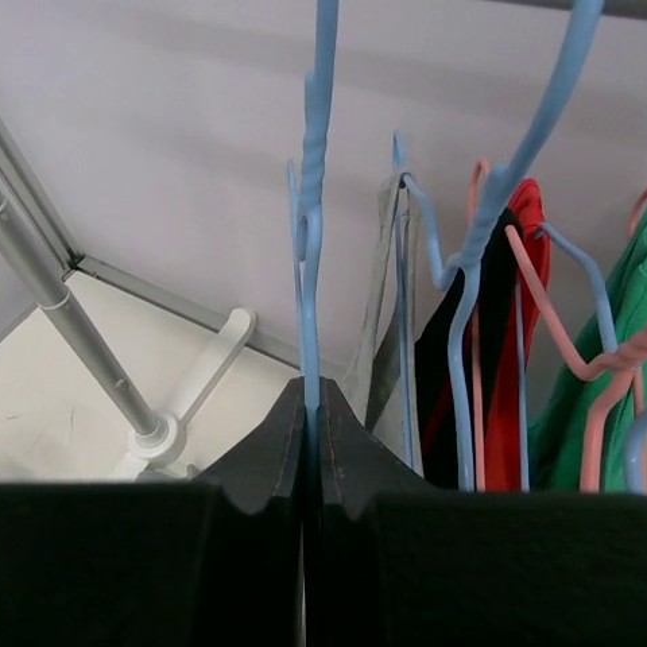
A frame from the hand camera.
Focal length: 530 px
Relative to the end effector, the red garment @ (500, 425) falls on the right.
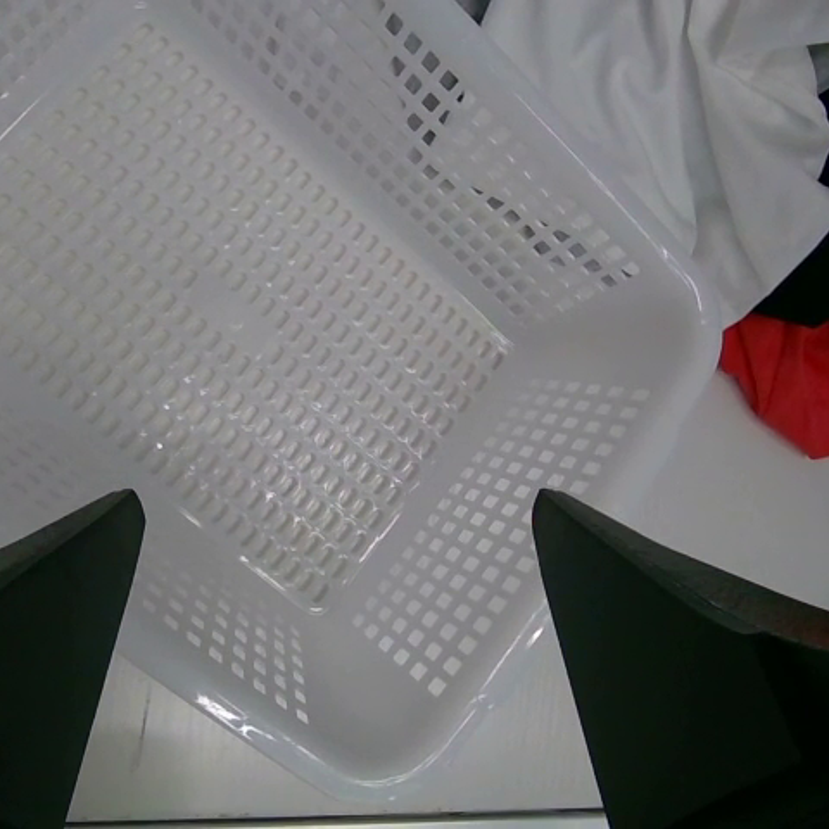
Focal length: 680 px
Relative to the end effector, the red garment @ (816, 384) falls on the right.
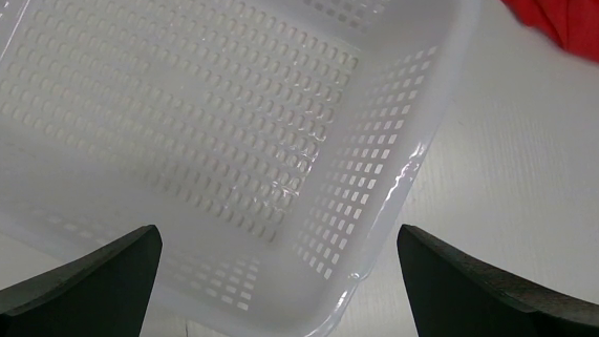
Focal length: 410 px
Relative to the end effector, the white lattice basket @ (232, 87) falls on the left.
